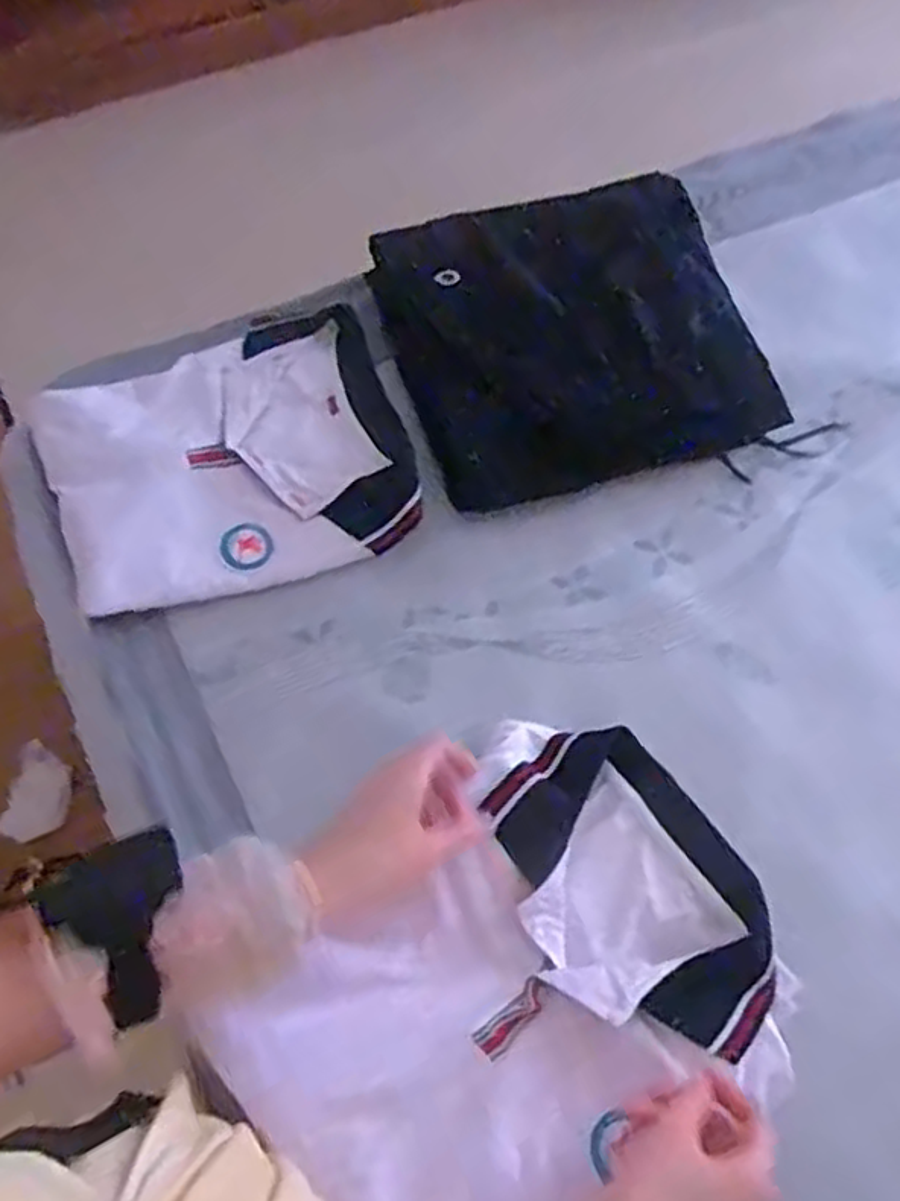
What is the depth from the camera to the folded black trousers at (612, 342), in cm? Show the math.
Opposite edges: (405, 390), (746, 320)
Physical size across the line of sight ≈ 31.8 cm
Apparent size = √((746 − 405)² + (390 − 320)²) = 348 px
Focal length ≈ 930 px
Depth = focal length × physical size ÷ apparent size = 930 × 31.8 ÷ 348 = 85.0 cm
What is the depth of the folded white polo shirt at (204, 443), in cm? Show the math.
Opposite edges: (60, 524), (400, 418)
Physical size across the line of sight ≈ 30.6 cm
Apparent size = √((400 − 60)² + (524 − 418)²) = 356 px
Depth = focal length × physical size ÷ apparent size = 930 × 30.6 ÷ 356 = 79.9 cm
